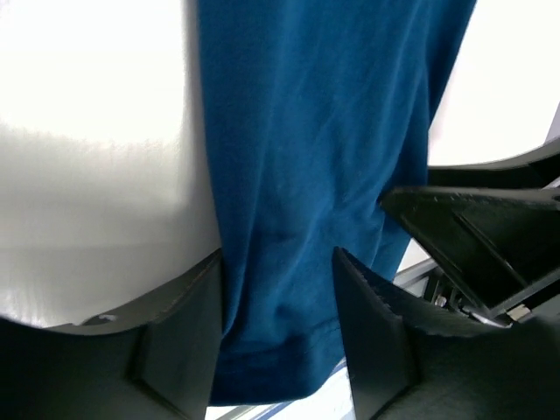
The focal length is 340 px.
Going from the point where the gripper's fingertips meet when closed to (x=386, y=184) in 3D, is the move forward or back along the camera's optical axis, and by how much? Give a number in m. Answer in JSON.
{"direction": "forward", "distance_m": 0.040}

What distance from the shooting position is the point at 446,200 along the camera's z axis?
17.4 cm

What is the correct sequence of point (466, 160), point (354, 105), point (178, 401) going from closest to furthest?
point (178, 401) < point (354, 105) < point (466, 160)

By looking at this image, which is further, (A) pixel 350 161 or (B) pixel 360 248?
(B) pixel 360 248

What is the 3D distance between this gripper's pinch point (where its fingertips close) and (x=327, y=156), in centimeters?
5.0

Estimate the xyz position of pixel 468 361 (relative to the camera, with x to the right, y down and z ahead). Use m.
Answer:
(0.025, 0.019, 0.045)

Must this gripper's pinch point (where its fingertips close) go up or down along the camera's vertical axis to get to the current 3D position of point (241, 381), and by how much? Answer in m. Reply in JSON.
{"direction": "down", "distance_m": 0.063}

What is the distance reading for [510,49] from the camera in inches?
11.12

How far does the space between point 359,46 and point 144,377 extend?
0.463 feet

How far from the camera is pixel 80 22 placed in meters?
0.094

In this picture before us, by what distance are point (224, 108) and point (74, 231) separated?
0.063 m

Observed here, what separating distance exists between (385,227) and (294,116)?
0.102m

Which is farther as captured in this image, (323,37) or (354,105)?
(354,105)

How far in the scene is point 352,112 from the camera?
6.07 inches

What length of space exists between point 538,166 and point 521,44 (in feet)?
0.517

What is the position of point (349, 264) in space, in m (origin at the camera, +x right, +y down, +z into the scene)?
(0.025, 0.017, 0.119)

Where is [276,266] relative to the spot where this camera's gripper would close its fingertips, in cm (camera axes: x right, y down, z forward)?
(0.1, 0.6, 0.4)

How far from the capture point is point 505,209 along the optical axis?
0.547 ft

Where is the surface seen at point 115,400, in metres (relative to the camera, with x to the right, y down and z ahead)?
(-0.027, 0.031, 0.057)

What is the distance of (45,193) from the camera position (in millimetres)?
102

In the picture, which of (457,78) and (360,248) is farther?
(457,78)

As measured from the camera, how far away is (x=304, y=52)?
0.129m

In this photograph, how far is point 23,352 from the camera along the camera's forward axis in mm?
38

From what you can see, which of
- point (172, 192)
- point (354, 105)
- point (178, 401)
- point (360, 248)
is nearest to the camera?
point (178, 401)

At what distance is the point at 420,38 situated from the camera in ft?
0.546

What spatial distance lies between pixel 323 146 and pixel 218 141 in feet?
0.167

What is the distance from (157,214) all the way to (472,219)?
14.8 cm
